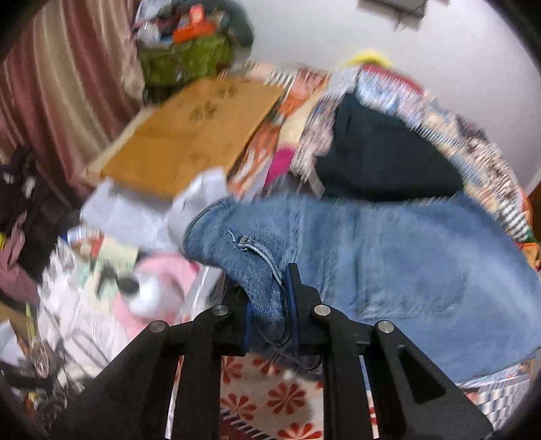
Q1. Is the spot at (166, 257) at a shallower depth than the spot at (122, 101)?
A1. yes

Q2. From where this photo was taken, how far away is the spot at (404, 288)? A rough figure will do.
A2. 5 inches

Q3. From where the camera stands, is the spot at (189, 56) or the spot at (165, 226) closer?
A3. the spot at (165, 226)

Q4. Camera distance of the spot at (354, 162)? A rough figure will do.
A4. 12 inches

